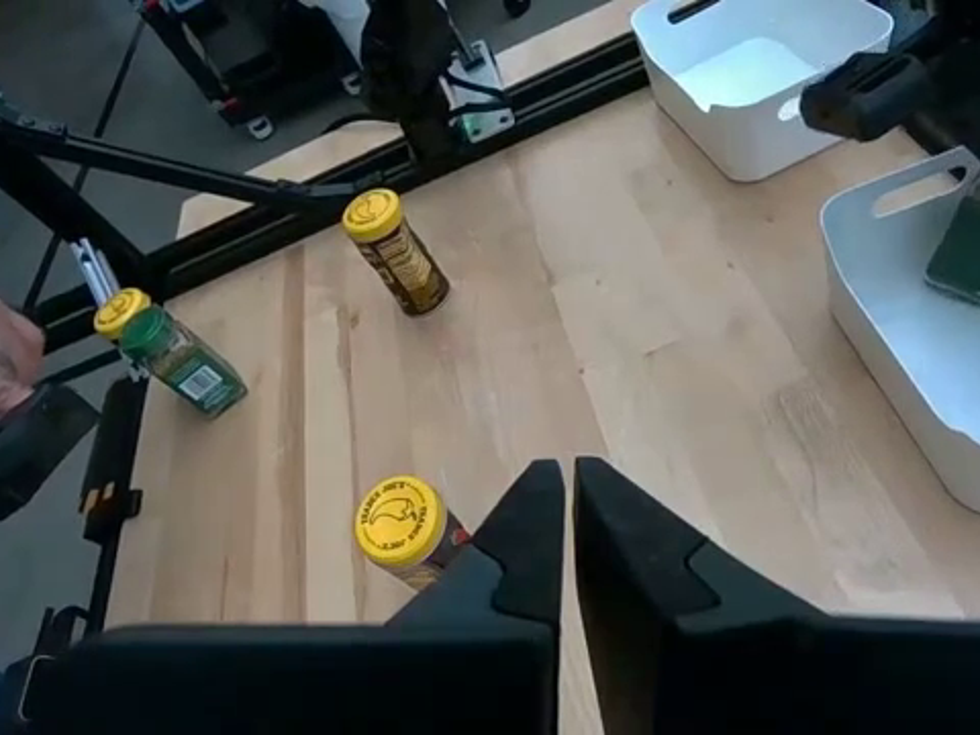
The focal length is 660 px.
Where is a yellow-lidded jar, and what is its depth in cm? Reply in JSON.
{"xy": [409, 533], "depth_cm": 34.3}
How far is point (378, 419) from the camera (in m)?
0.536
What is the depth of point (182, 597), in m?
0.506
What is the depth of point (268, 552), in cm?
50.0
